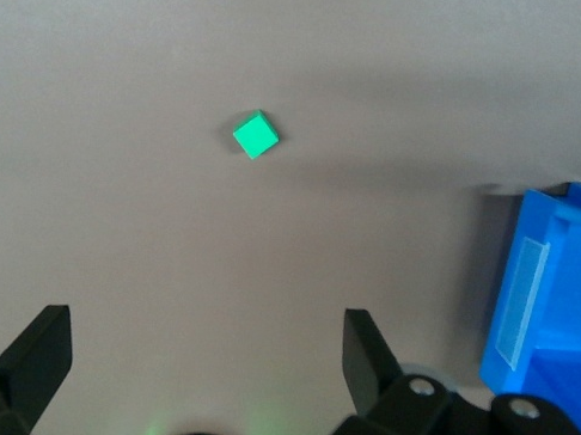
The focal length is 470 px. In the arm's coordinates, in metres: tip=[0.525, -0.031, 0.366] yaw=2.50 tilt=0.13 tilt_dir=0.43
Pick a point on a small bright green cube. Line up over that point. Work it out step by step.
Small bright green cube: pixel (255, 134)
Where the gripper would land: (247, 155)
Gap right in the image ≈ 0.008 m
Gap up in the image ≈ 0.024 m
Image right, in the arm's axes = (cos(yaw), sin(yaw)) = (cos(2.50), sin(2.50)) = (-0.801, 0.598)
Image up, in the arm's axes = (-sin(yaw), cos(yaw)) = (-0.598, -0.801)
Move = gap right * image right + gap up * image up = 0.008 * (-0.801, 0.598) + 0.024 * (-0.598, -0.801) = (-0.021, -0.014) m
Goal = tip + move = (0.525, -0.031) + (-0.021, -0.014) = (0.504, -0.045) m
Length of the move = sqrt((-0.021)^2 + (-0.014)^2) = 0.025 m
Lined up before the move (within 0.02 m)? 0.025 >= 0.02, so no
